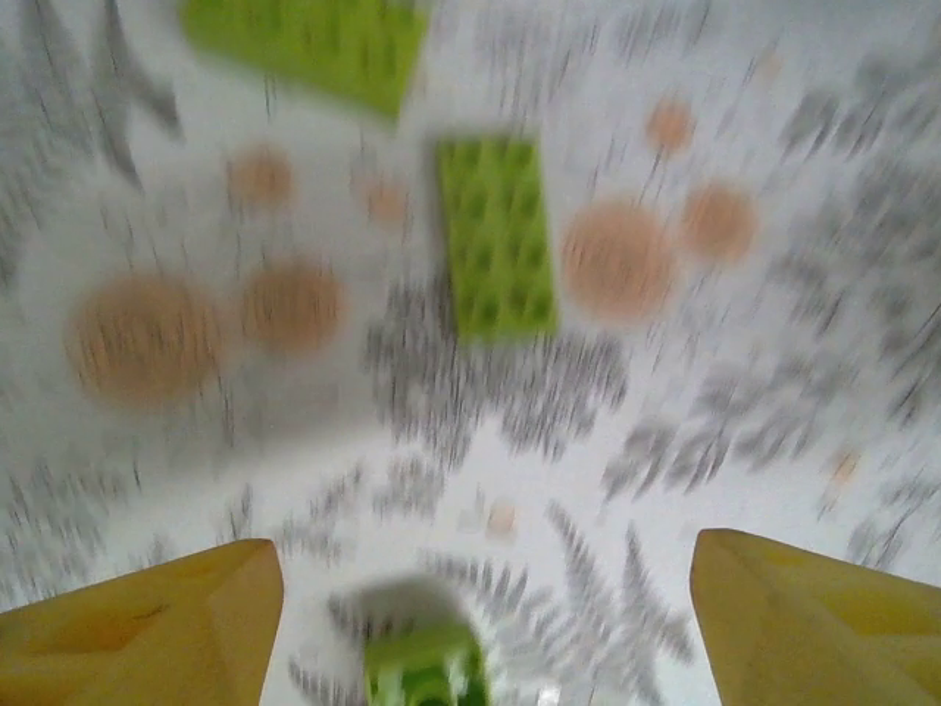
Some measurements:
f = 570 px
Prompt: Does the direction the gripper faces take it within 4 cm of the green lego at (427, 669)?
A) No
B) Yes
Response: A

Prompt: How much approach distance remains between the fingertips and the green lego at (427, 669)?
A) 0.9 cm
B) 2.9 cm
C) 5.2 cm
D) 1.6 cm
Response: B

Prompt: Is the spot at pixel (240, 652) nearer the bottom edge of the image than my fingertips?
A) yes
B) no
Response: A

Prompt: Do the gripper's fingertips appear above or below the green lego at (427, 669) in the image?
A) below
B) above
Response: B

